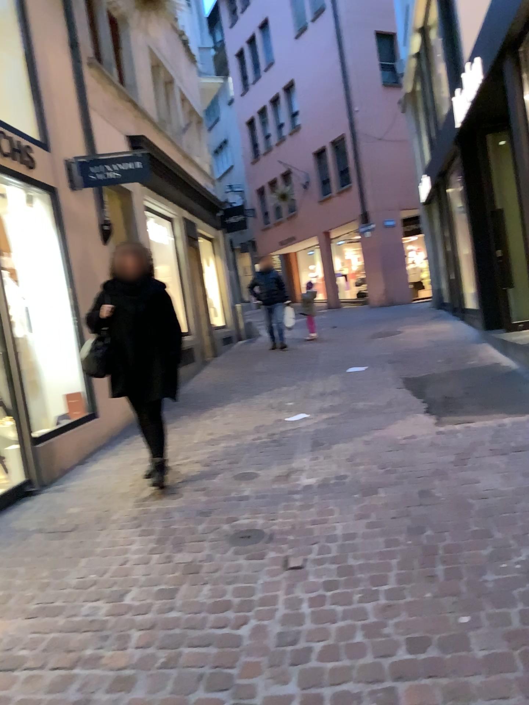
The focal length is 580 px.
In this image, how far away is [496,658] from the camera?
1837 millimetres

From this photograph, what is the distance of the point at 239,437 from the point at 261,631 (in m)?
2.75

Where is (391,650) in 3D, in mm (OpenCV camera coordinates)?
(432, 1030, 1964)

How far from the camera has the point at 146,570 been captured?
278cm

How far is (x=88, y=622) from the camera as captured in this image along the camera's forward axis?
2402 millimetres

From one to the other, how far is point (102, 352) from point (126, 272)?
1.93 ft

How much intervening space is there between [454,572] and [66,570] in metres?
1.83

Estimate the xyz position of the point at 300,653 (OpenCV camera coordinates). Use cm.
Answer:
(13, 108, 204)

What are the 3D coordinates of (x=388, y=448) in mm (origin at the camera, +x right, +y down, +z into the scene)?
(868, 722, 4035)

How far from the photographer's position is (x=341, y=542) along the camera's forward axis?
9.18ft

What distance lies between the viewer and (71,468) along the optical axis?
187 inches

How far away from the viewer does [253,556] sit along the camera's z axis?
110 inches

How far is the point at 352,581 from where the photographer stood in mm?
2428

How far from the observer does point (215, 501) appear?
3578mm

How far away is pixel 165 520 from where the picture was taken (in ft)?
11.0

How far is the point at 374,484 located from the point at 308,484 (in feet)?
1.41

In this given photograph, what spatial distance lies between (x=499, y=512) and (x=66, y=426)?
3455mm
